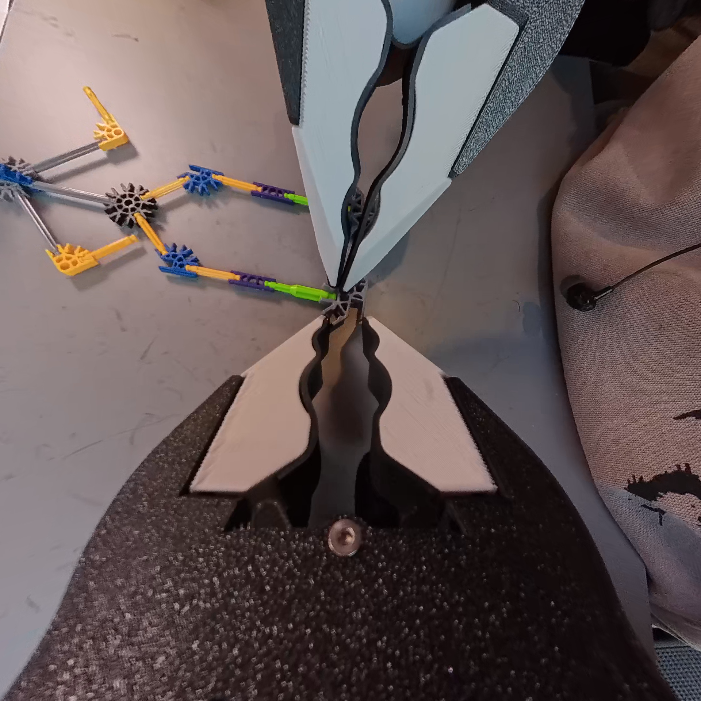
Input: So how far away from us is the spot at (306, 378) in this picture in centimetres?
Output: 9.6
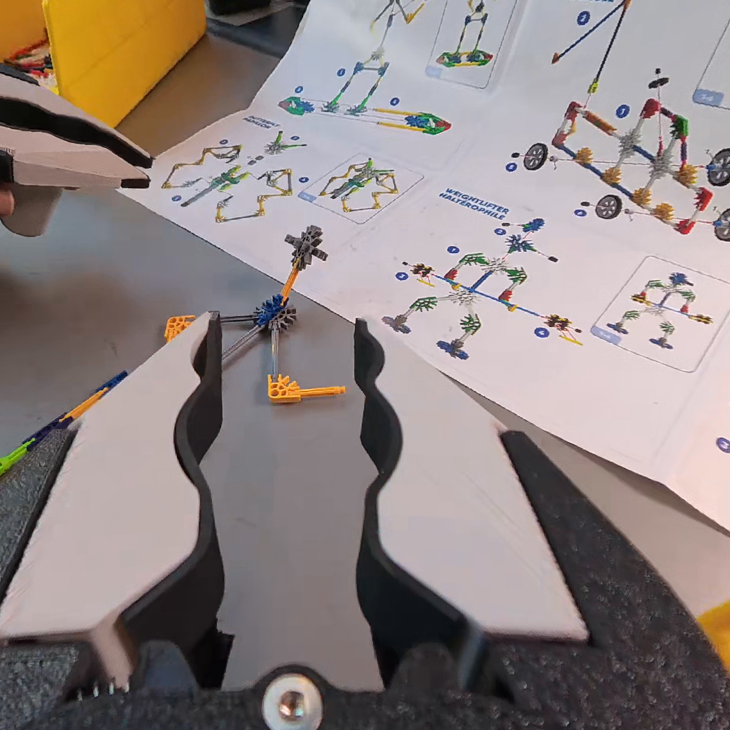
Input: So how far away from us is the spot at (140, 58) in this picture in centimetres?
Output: 42.4
